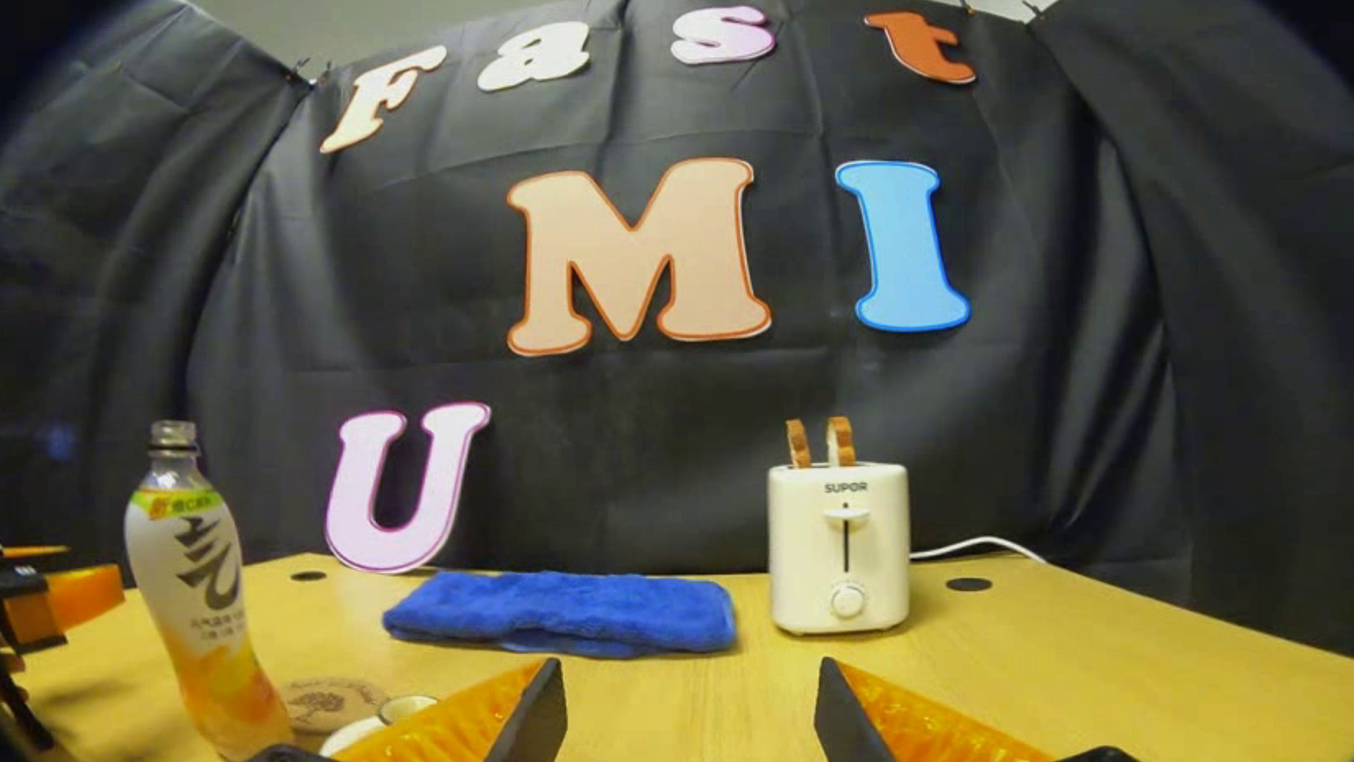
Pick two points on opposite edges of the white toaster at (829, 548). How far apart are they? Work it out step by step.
Real size ≈ 13.2 cm
Edge pixels: (770, 550), (908, 546)
Apparent size = √((908 − 770)² + (550 − 546)²) = 138 px
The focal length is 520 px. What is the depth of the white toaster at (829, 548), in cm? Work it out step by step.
Distance = focal length × real size ÷ apparent size = 520 × 13.2 ÷ 138 = 49.7 cm
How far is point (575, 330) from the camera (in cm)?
73.5
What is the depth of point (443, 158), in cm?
75.3
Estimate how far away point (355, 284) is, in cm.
78.6
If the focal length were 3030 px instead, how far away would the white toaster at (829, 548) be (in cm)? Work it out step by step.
Distance = focal length × real size ÷ apparent size = 3030 × 13.2 ÷ 138 = 289.8 cm
